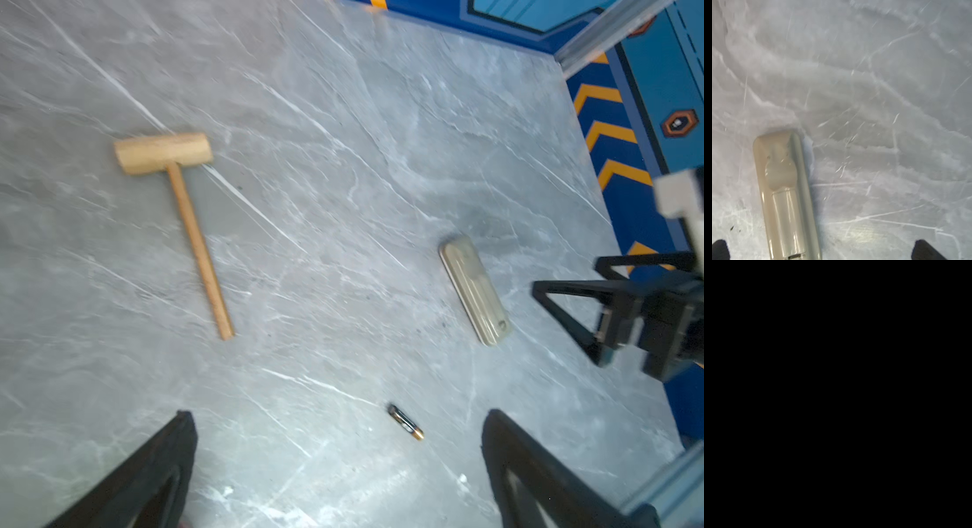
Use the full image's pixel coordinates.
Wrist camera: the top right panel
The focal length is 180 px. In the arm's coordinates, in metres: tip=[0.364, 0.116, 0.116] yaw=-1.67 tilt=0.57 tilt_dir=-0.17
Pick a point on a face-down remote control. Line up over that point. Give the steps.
Face-down remote control: pixel (786, 202)
Going straight down, the gripper lands at: (816, 206)
Error right in the picture ≈ -0.029 m
Error up in the picture ≈ 0.008 m
Picture right, in the arm's axes = (cos(yaw), sin(yaw)) = (cos(-1.67), sin(-1.67)) = (-0.099, -0.995)
Picture up, in the arm's axes = (-sin(yaw), cos(yaw)) = (0.995, -0.099)
Move = error right × picture right + error up × picture up = -0.029 × (-0.099, -0.995) + 0.008 × (0.995, -0.099) = (0.011, 0.028) m
New position = tip + move = (0.364, 0.116) + (0.011, 0.028) = (0.375, 0.144) m
Distance to move = √(0.011² + 0.028²) = 0.030 m
Already lined up (within 0.02 m)? 0.030 ≥ 0.02, so no
